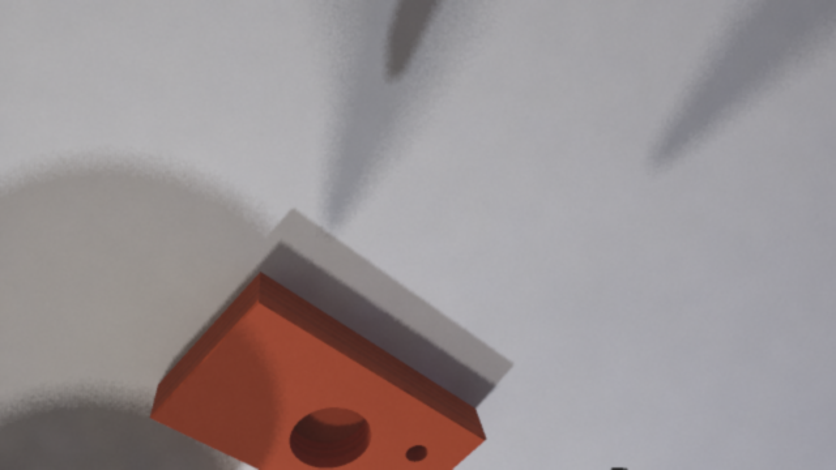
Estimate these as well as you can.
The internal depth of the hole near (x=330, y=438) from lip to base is 10mm.
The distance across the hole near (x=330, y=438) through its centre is 22mm.
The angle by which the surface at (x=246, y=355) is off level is 0 deg.
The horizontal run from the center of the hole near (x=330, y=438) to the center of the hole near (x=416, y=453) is 25mm.
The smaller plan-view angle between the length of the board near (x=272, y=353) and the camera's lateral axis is 43 deg.
